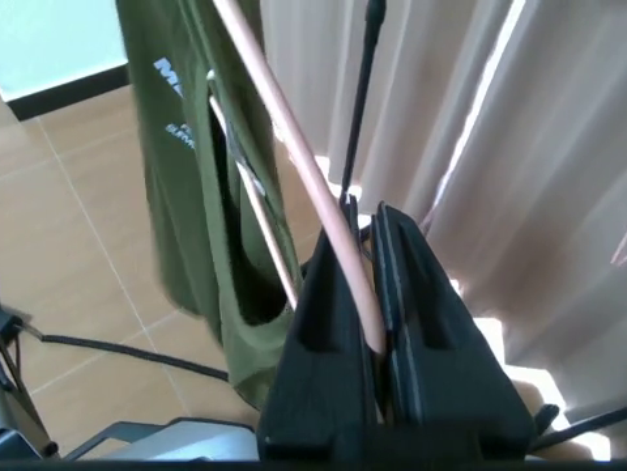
1. Between pixel x=615, y=175 and pixel x=459, y=69, how far is it?
1: 257.8 centimeters
2: 66.6 centimeters
3: 33.9 centimeters
4: 131.1 centimeters
3
2. Pixel x=605, y=397 — depth?
1: 44.3 centimeters
2: 64.9 centimeters
3: 94.9 centimeters
3
3. Pixel x=38, y=450 is how far from the camera?
1: 106.7 centimeters
2: 63.9 centimeters
3: 38.3 centimeters
4: 23.0 centimeters
3
4. the depth at pixel x=453, y=185?
1: 101.4 centimeters
2: 46.3 centimeters
3: 21.2 centimeters
1
5. Tell me how far it is between pixel x=38, y=450 and pixel x=47, y=148.
1: 158.7 centimeters
2: 85.2 centimeters
1
6. distance camera pixel x=615, y=175
1: 67.9 centimeters
2: 143.1 centimeters
1
